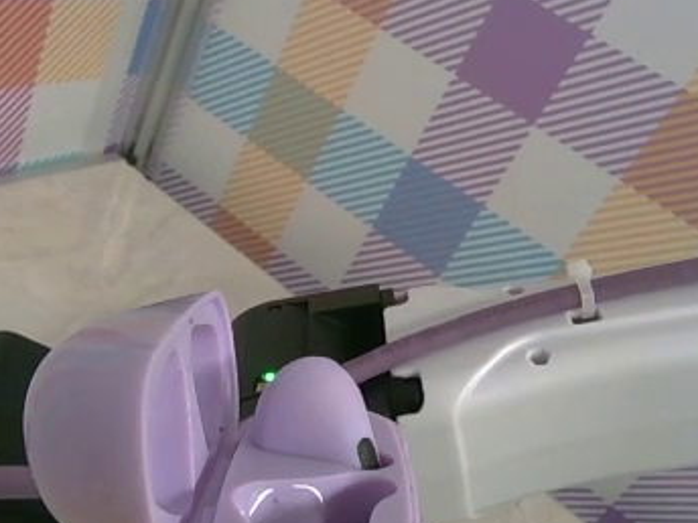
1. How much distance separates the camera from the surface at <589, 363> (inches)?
Somewhere near 8.7 in.
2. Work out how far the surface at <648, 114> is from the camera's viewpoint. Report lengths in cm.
68.3 cm, roughly.
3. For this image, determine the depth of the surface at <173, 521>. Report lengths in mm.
It's 73 mm away.
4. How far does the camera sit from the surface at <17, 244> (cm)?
I'd estimate 67.7 cm.
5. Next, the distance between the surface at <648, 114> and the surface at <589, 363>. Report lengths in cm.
My estimate is 51.8 cm.
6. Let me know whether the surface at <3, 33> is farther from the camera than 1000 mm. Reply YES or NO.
NO
